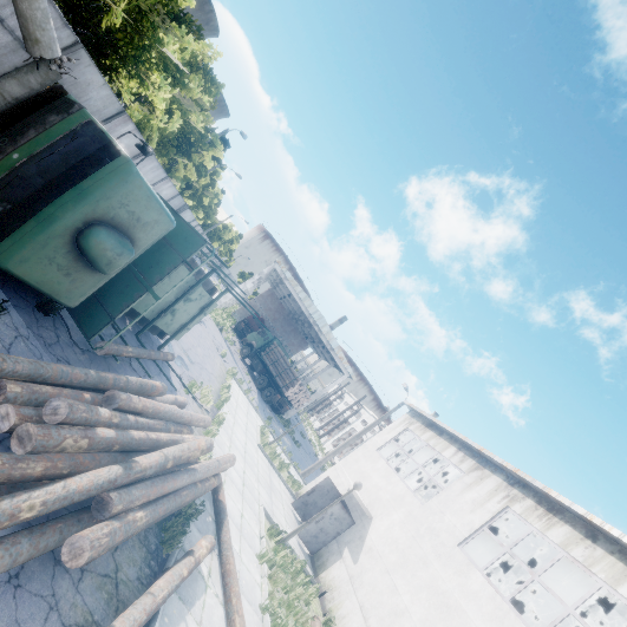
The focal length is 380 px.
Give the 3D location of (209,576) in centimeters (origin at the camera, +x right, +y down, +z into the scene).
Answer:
(-211, 528, 769)

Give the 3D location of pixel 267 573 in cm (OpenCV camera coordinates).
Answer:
(-131, 715, 1062)

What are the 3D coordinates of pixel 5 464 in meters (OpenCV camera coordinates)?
(-3.26, 1.59, 3.91)

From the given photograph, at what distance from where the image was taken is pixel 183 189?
23.4 metres

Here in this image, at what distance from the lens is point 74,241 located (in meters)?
6.47

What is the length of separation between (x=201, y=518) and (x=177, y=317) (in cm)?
667

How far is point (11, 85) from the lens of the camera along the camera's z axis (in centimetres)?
610

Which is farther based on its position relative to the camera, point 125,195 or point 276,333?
point 276,333

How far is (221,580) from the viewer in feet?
26.4

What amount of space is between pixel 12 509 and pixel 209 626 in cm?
474

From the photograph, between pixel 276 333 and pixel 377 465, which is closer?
pixel 377 465

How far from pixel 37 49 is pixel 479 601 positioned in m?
15.7

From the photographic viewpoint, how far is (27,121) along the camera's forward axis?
6405 millimetres

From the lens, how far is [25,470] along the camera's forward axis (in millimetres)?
4148

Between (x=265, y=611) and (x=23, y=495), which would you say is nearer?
(x=23, y=495)

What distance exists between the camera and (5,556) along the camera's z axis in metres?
3.67

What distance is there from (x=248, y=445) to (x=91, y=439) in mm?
13270

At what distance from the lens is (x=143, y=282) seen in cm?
817

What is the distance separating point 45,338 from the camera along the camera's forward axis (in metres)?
7.18

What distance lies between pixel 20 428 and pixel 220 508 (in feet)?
21.2

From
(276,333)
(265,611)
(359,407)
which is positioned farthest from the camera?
(359,407)

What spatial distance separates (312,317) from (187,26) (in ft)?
81.1

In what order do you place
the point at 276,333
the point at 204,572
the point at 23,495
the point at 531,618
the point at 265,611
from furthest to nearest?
the point at 276,333
the point at 531,618
the point at 265,611
the point at 204,572
the point at 23,495
